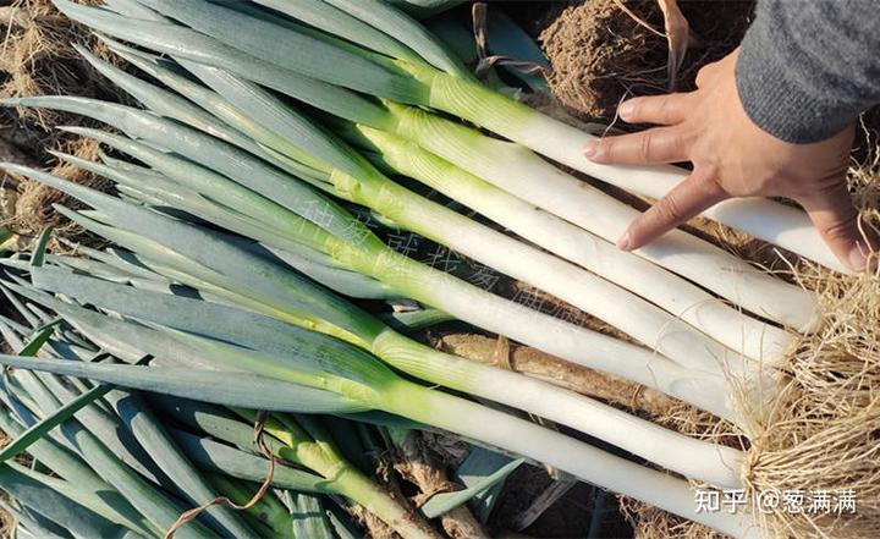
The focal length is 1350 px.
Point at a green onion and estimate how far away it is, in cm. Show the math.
Position in the image: (594, 220)
Edges: (115, 49), (814, 323)
Span in pixels = sqrt((814 - 115)^2 + (323 - 49)^2) = 751 px
True span ≈ 50.0 cm
Distance from the camera = focal length * true span / span in pixels = 1350 * 50.0 / 751 = 89.9 cm
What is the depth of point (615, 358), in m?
0.909
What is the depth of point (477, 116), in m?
0.942
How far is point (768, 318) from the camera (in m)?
0.882
